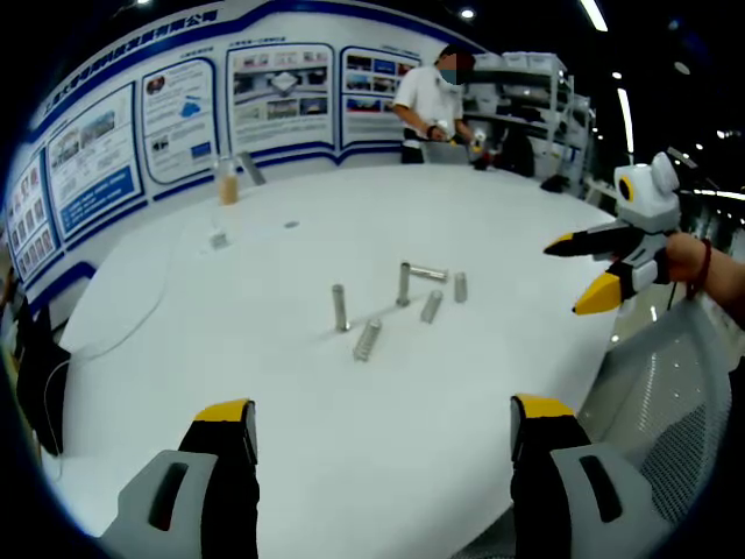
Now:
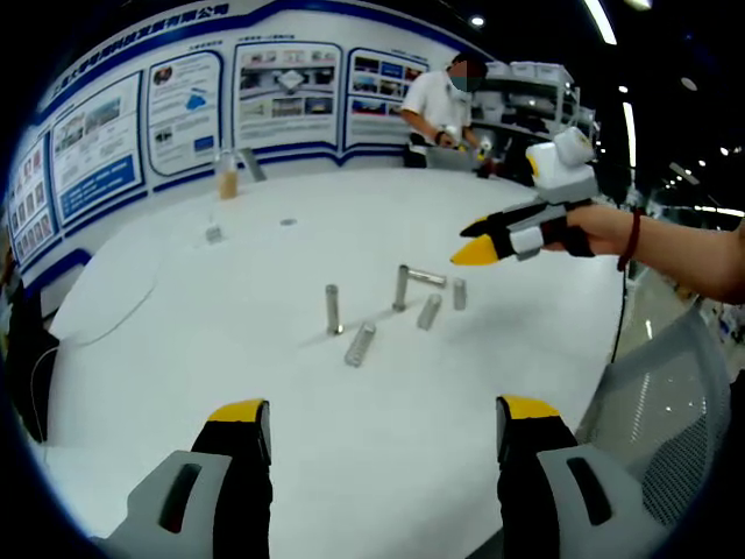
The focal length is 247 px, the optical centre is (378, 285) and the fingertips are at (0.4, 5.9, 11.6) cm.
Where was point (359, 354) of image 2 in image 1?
[367, 350]
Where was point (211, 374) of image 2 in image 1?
[221, 378]
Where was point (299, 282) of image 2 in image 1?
[305, 283]
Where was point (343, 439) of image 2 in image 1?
[354, 433]
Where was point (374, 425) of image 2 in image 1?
[383, 418]
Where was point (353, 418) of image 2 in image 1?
[362, 412]
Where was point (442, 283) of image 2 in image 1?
[444, 278]
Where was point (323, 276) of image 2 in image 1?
[327, 276]
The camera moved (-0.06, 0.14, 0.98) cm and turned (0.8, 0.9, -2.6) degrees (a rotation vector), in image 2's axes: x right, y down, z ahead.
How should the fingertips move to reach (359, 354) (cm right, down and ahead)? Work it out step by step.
Match in image 1: (367, 350)
Lens distortion: small
Without the rotation = (367, 350) rotated by (-0.8, -0.9, 2.6) degrees = (360, 353)
Shift in x = 360 − 359 = 1 px, too small to triangulate
Depth ≈ 23.6 cm
Right of the camera = (x − centre x) × depth ÷ focal length = (359 − 378) × 23.6 ÷ 247 = -1.8 cm
Down from the camera = (y − centre y) × depth ÷ focal length = (354 − 285) × 23.6 ÷ 247 = 6.6 cm
From the fingertips = (right, down, depth) − fingertips = (-1.8, 6.6, 23.6) − (0.4, 5.9, 11.6) = (-2.2, 0.7, 12.0) cm
Between the fingers? no
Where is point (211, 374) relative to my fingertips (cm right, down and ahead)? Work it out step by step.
Match in image 1: (221, 378)
Lens distortion: too large to triangulate
Depth ≈ 19.6 cm
Right of the camera ≈ -16.9 cm
Down from the camera ≈ 9.0 cm
From the fingertips = (right, down, depth) − fingertips = (-16.9, 9.0, 19.6) − (0.4, 5.9, 11.6) = (-17.3, 3.1, 8.0) cm
Between the fingers? no
